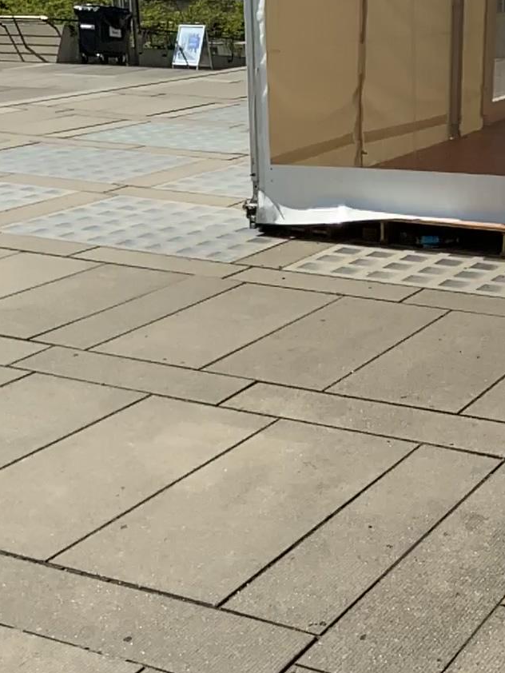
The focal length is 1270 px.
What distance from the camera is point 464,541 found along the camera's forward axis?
4.66m

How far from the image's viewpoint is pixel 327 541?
15.4 feet

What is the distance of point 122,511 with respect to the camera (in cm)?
494

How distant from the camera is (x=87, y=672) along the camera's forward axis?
156 inches
